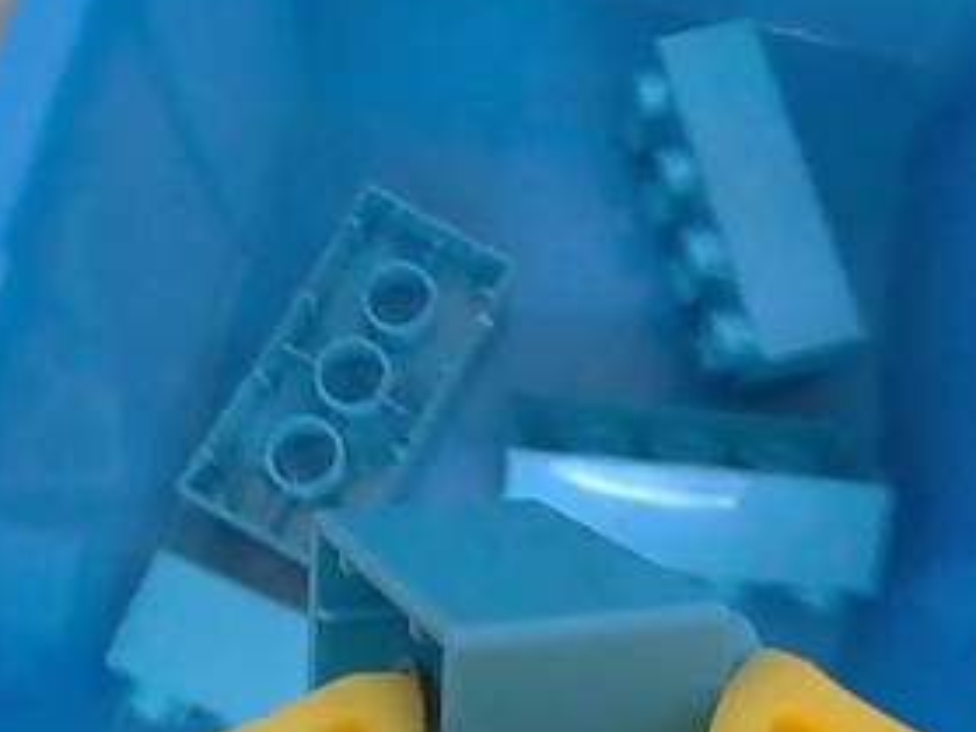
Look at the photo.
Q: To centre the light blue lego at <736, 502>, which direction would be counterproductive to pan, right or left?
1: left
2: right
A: 1
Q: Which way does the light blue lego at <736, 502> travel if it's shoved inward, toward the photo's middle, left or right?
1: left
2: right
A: 1
